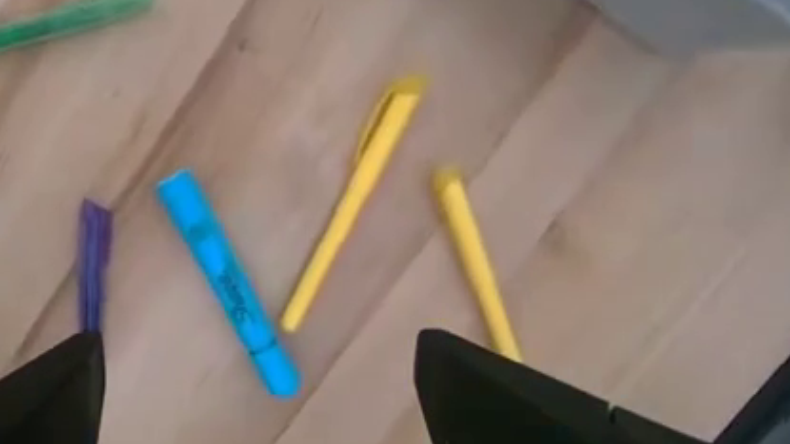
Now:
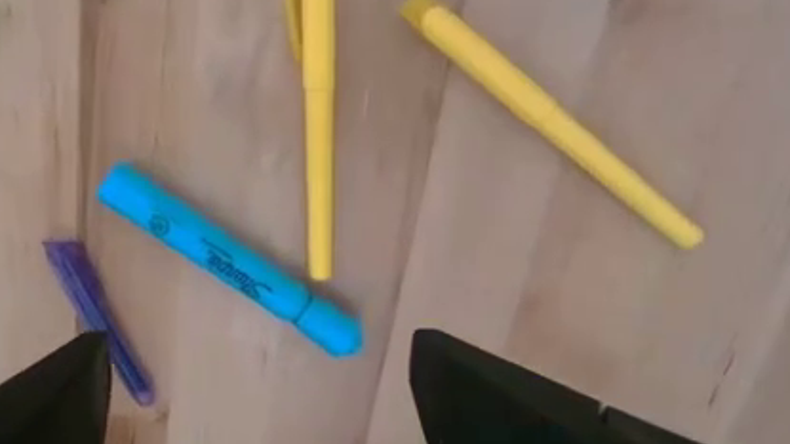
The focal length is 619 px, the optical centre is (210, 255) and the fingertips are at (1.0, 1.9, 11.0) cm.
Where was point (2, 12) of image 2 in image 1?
[156, 12]
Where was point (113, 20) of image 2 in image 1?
[237, 68]
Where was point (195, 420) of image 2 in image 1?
[121, 402]
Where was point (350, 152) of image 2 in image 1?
[352, 246]
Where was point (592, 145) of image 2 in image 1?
[500, 313]
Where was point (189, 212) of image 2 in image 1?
[222, 233]
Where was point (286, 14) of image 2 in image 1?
[361, 132]
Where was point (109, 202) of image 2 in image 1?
[165, 197]
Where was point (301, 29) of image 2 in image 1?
[366, 147]
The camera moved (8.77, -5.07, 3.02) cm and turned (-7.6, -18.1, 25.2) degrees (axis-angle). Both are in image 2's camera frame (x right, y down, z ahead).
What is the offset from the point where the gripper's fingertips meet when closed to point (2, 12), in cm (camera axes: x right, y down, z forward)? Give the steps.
Same point in image 1: (156, 12)
Lens distortion: small
Without the rotation = (156, 12) rotated by (7.6, 18.1, -25.2) degrees = (226, -79)
Parallax in x = 226 - 2 = 224 px
Pixels from centre = 226 - 210 = 16 px
Depth = (focal length * move right - pixels from centre * move ahead) / parallax = (619 * 8.77 - 16 * 3.02) / 224 = (5428.63 - 48.32) / 224 = 5380.31 / 224 = 24.0 cm
Right of the camera = (x - centre x) * depth / focal length = (2 - 210) * 24.0 / 619 = -8.1 cm
Down from the camera = (y - centre y) * depth / focal length = (12 - 255) * 24.0 / 619 = -9.4 cm
Offset = (right, down, depth) - fingertips = (-8.1, -9.4, 24.0) - (1.0, 1.9, 11.0) = (-9.1, -11.3, 13.0) cm
Between the fingers? no
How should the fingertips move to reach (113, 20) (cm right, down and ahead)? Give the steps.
Same point in image 1: (237, 68)
Lens distortion: small
Without the rotation = (237, 68) rotated by (7.6, 18.1, -25.2) degrees = (330, -72)
Parallax in x = 330 - 113 = 217 px
Pixels from centre = 330 - 210 = 120 px
Depth = (focal length * move right - pixels from centre * move ahead) / parallax = (619 * 8.77 - 120 * 3.02) / 217 = (5428.63 - 362.4) / 217 = 5066.23 / 217 = 23.3 cm
Right of the camera = (x - centre x) * depth / focal length = (113 - 210) * 23.3 / 619 = -3.7 cm
Down from the camera = (y - centre y) * depth / focal length = (20 - 255) * 23.3 / 619 = -8.8 cm
Offset = (right, down, depth) - fingertips = (-3.7, -8.8, 23.3) - (1.0, 1.9, 11.0) = (-4.7, -10.7, 12.3) cm
Between the fingers? no
